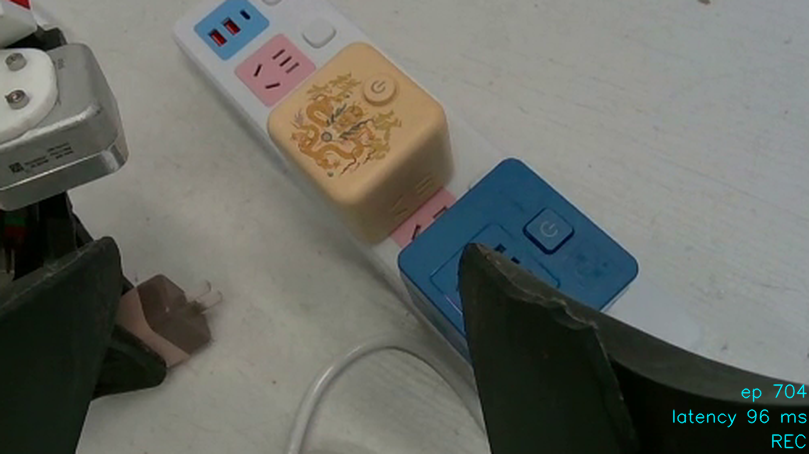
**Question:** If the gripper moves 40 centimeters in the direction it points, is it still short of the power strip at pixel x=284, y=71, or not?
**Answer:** no

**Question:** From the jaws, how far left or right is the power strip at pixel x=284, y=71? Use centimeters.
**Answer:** left: 1.1 centimeters

